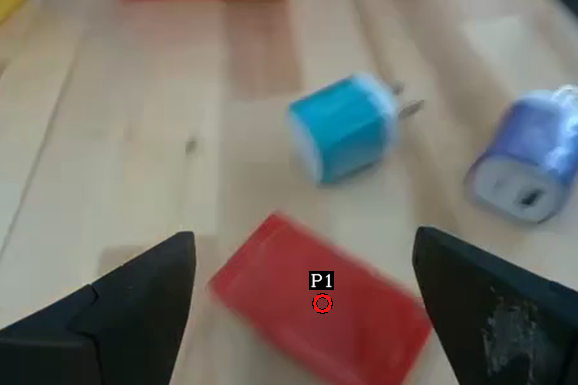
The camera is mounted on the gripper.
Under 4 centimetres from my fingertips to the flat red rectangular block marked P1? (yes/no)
yes
